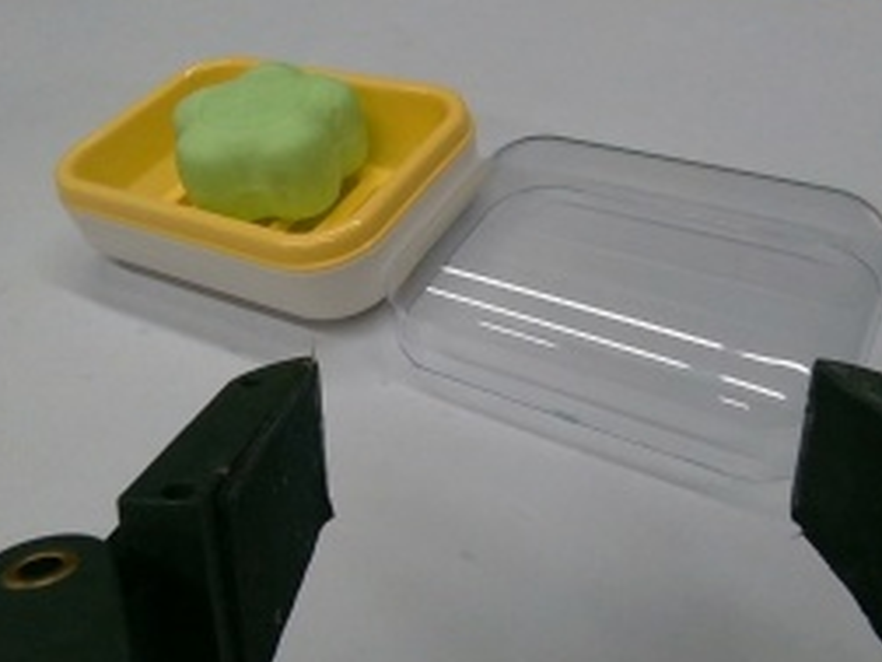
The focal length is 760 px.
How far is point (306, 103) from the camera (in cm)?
24.7
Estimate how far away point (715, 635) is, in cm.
16.3
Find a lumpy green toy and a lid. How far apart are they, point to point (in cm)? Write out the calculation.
Lumpy green toy: pixel (271, 127), depth ≈ 23.9 cm
Lid: pixel (638, 285), depth ≈ 23.6 cm
Offset across the image ≈ 12.5 cm
Depth offset = 23.9 - 23.6 = 0.3 cm
Straight-line distance = √(offset across the image² + depth offset²) = √(12.5² + 0.3²) = 12.5 cm
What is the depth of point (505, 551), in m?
0.182
